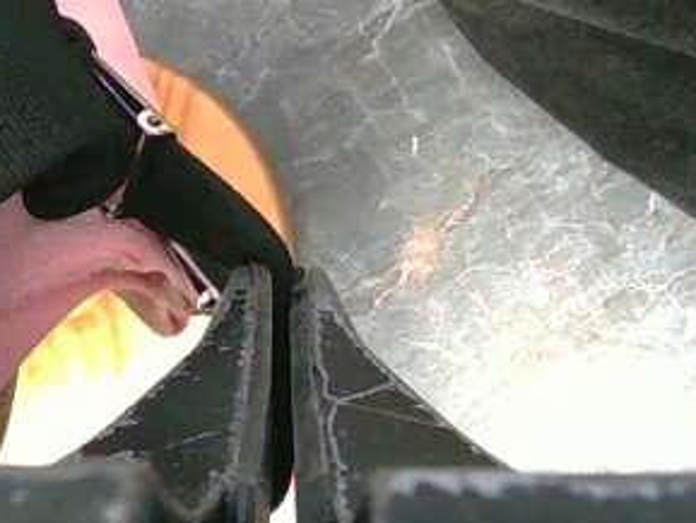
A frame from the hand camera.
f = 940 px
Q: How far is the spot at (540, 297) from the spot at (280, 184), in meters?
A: 0.100 m
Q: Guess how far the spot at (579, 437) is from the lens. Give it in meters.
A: 0.334 m
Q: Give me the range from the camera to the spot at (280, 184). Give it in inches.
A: 13.3 in
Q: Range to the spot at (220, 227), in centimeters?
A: 14.7 cm
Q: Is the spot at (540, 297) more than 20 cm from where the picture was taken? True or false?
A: true
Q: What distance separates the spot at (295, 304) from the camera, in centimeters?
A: 12.7 cm
